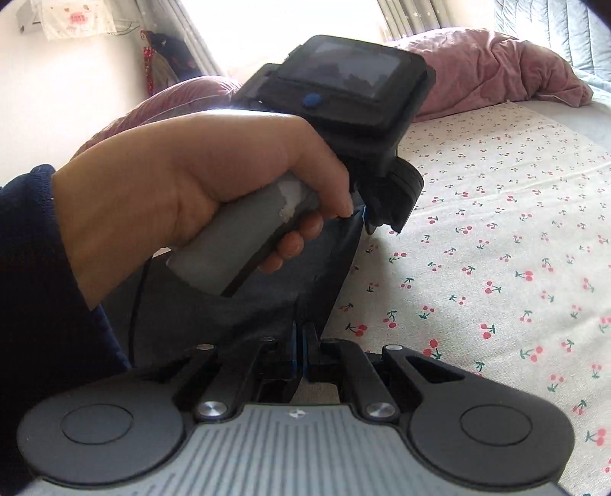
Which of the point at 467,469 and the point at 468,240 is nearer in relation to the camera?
the point at 467,469

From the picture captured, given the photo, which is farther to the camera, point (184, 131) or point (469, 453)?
point (184, 131)

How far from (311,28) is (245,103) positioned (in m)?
2.373

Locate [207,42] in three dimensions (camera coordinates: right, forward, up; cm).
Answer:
(-74.8, 175.0, 182.3)

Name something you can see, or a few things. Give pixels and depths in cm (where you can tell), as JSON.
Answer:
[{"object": "pants", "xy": [244, 316]}, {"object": "sheet", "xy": [496, 248], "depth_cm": 21.3}]

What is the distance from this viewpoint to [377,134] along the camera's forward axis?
0.123 m

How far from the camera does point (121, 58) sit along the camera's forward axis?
1572mm

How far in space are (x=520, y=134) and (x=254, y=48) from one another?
2273mm

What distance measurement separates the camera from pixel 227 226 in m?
0.126

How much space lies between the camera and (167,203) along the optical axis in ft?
0.347

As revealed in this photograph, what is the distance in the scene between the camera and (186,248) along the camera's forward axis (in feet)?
0.402

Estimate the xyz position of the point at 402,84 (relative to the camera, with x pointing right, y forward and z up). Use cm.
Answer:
(5.5, 12.0, 9.3)

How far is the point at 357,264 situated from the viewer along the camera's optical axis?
0.275 meters

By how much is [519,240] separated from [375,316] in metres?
0.159

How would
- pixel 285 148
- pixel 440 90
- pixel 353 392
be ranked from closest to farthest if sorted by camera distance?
pixel 353 392 → pixel 285 148 → pixel 440 90

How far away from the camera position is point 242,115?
0.362ft

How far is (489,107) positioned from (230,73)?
2189 millimetres

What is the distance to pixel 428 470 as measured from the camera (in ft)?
0.121
